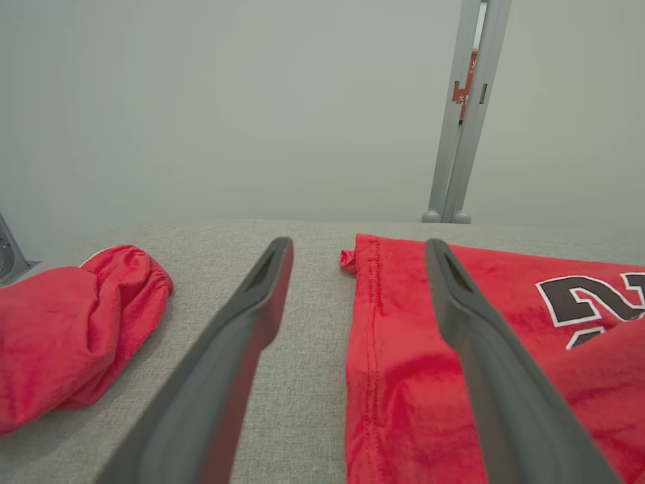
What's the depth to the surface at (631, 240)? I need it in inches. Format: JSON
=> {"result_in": 14.1}
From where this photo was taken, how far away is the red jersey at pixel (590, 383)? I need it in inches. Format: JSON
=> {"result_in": 6.7}
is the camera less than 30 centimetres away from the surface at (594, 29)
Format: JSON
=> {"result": false}
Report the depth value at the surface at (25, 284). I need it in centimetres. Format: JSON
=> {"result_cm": 25.8}
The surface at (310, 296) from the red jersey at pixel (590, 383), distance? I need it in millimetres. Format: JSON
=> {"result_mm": 194}
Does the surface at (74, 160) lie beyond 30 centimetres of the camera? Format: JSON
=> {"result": true}
